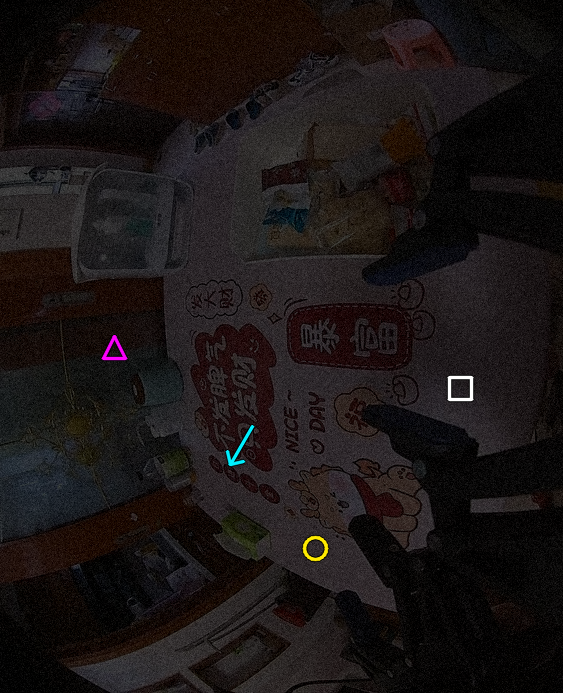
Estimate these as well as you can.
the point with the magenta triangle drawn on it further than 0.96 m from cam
No.

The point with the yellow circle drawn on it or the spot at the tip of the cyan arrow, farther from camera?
spot at the tip of the cyan arrow

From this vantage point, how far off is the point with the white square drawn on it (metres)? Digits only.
0.292

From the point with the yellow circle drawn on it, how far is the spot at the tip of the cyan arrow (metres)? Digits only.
0.302

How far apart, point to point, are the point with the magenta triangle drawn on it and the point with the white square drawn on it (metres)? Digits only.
0.822

